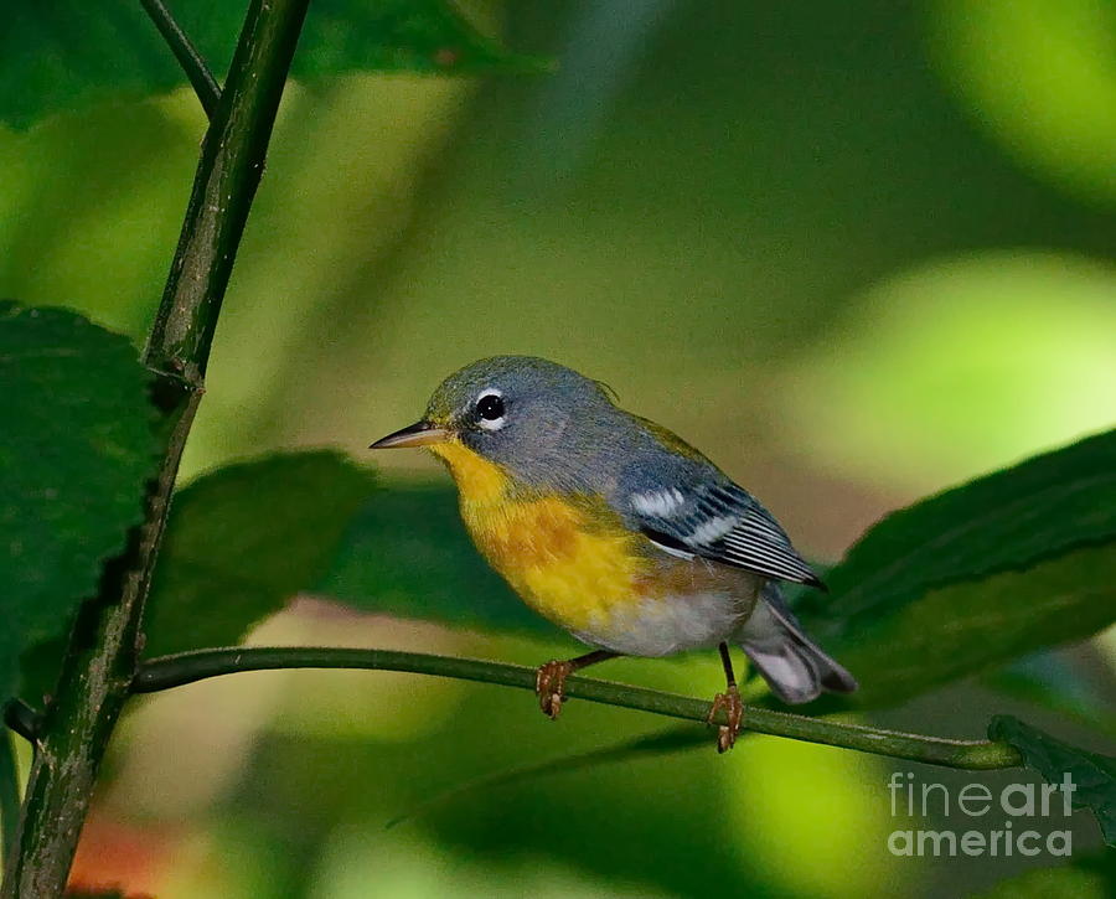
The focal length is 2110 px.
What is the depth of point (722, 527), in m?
0.36
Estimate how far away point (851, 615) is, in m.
0.28
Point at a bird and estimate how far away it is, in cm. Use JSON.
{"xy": [620, 531], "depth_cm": 34.5}
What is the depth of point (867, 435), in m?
0.38
